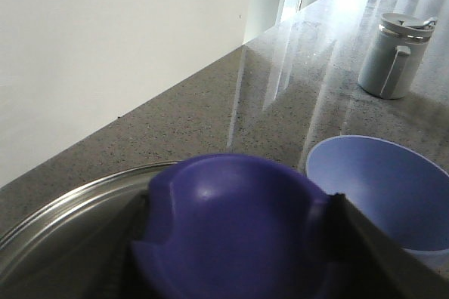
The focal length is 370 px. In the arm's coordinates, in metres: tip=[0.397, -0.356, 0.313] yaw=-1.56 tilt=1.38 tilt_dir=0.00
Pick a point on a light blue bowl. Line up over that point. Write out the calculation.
Light blue bowl: pixel (402, 191)
Going straight down, the gripper lands at: (241, 219)
Gap right in the picture: about 0.193 m
Gap up in the picture: about 0.219 m
Picture right, in the arm's axes = (cos(yaw), sin(yaw)) = (cos(-1.56), sin(-1.56)) = (0.011, -1.000)
Picture up, in the arm's axes = (-sin(yaw), cos(yaw)) = (1.000, 0.011)
Move = gap right * picture right + gap up * picture up = 0.193 * (0.011, -1.000) + 0.219 * (1.000, 0.011) = (0.221, -0.191) m
New position = tip + move = (0.397, -0.356) + (0.221, -0.191) = (0.618, -0.547) m
Distance to move = sqrt(0.221^2 + (-0.191)^2) = 0.292 m
Lined up already (within 0.02 m)? 0.292 >= 0.02, so no
